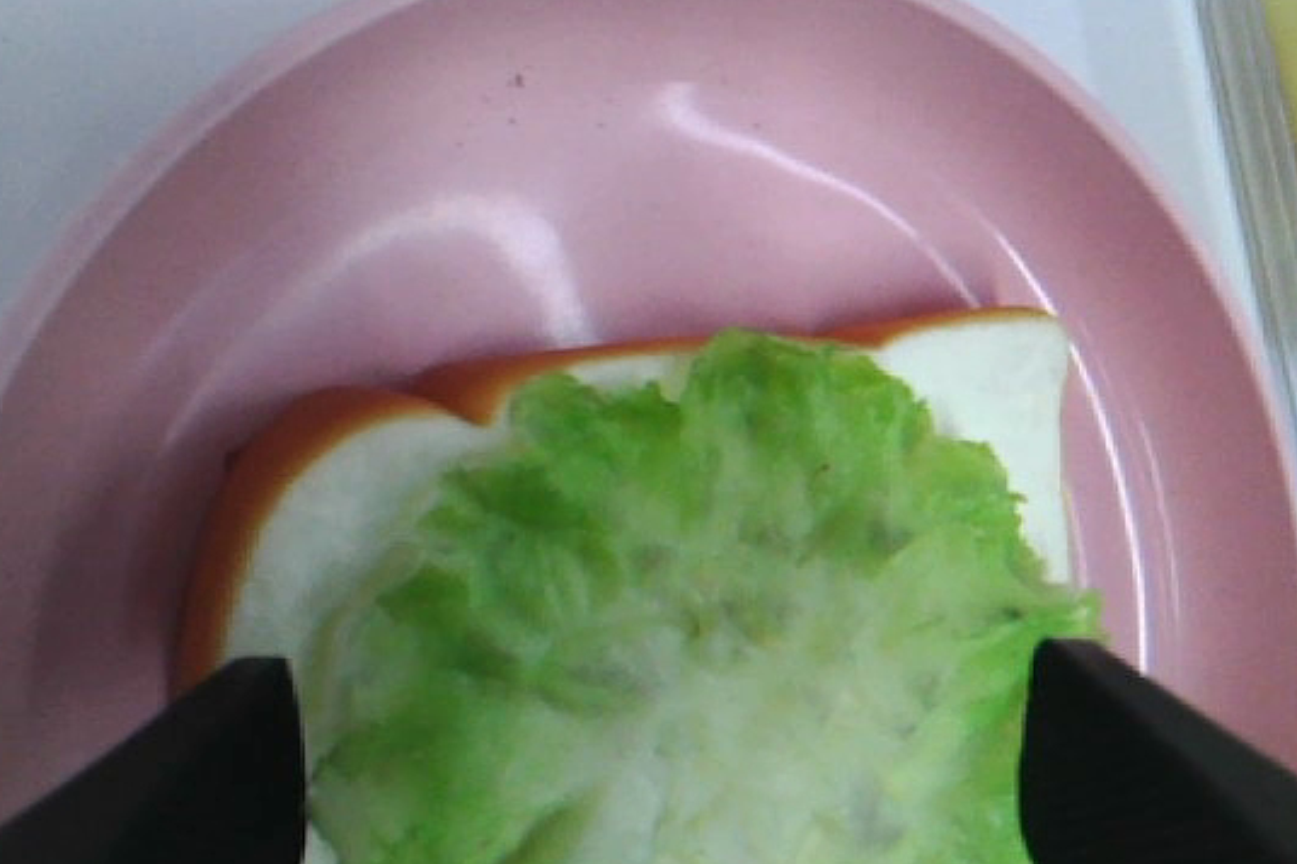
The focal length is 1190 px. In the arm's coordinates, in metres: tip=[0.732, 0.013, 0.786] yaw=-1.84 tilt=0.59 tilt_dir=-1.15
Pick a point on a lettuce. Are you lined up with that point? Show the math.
Lettuce: at (686, 739)
Going straight down, the gripper lands at: (546, 677)
Error right in the picture ≈ 0.020 m
Error up in the picture ≈ -0.010 m
Picture right, in the arm's axes = (cos(yaw), sin(yaw)) = (cos(-1.84), sin(-1.84)) = (-0.266, -0.964)
Picture up, in the arm's axes = (-sin(yaw), cos(yaw)) = (0.964, -0.266)
Move = error right × picture right + error up × picture up = 0.020 × (-0.266, -0.964) + (-0.010) × (0.964, -0.266) = (-0.015, -0.017) m
Target = tip + move = (0.732, 0.013) + (-0.015, -0.017) = (0.717, -0.004) m
Distance to move = √((-0.015)² + (-0.017)²) = 0.023 m
Lined up (within 0.02 m)? 0.023 ≥ 0.02, so no
